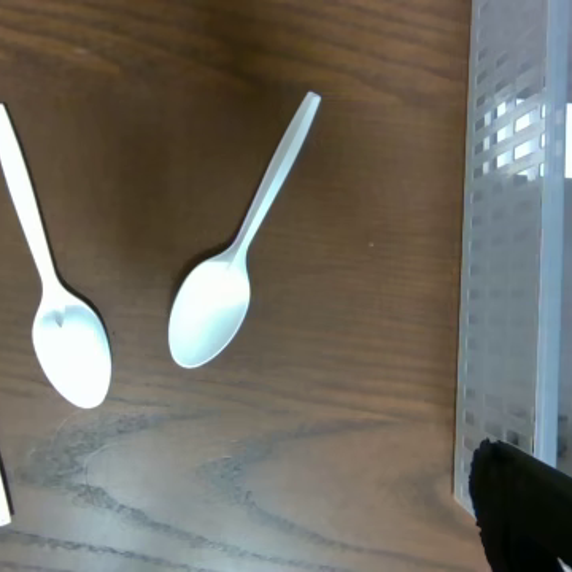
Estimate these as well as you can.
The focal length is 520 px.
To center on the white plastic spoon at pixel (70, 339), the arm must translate left.
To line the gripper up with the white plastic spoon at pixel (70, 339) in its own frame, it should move 0.082 m to the left and 0.074 m down.
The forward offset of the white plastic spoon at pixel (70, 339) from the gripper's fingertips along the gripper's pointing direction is 0.164 m.
